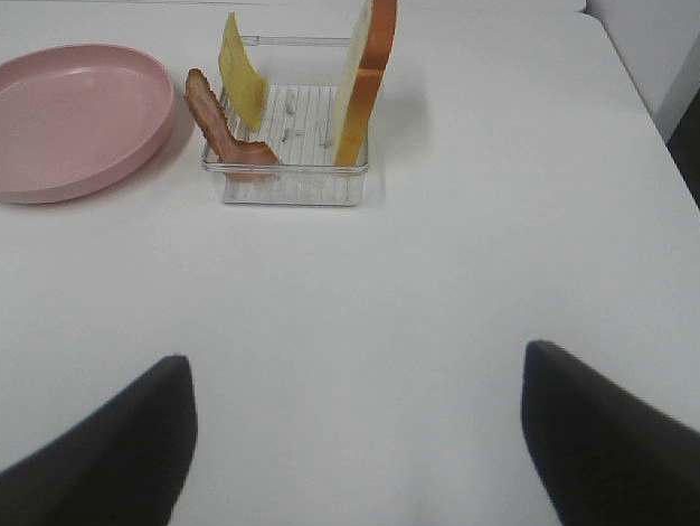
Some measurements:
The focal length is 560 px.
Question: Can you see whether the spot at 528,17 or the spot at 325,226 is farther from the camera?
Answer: The spot at 528,17.

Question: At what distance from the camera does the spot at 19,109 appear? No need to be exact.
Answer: 54 centimetres.

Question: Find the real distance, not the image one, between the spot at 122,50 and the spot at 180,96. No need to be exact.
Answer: 7 centimetres.

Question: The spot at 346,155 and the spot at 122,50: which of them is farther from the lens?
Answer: The spot at 122,50.

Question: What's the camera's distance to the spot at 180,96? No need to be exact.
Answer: 56 centimetres.

